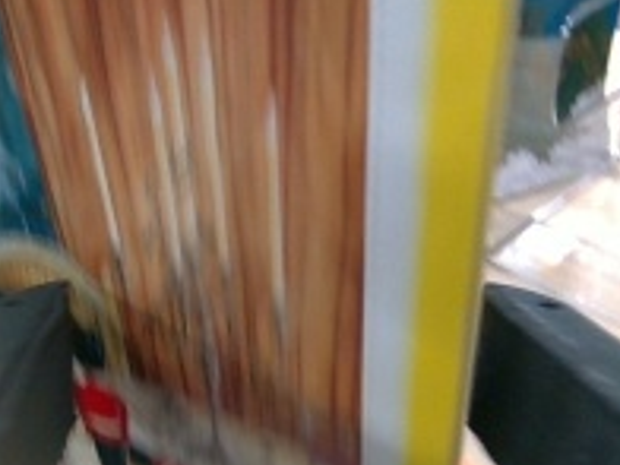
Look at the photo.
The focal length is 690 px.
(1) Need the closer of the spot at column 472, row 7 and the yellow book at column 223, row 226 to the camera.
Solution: The spot at column 472, row 7
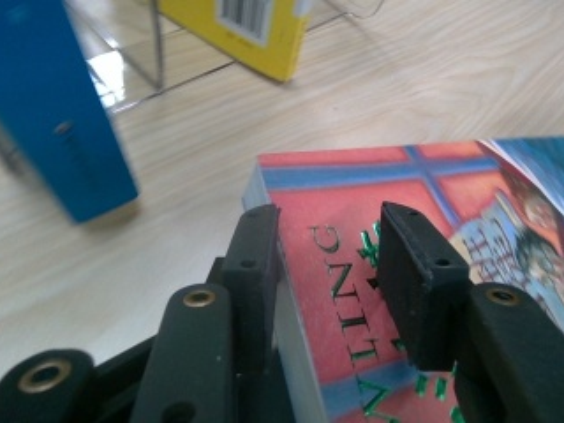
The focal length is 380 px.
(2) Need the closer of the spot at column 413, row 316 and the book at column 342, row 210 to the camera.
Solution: The spot at column 413, row 316
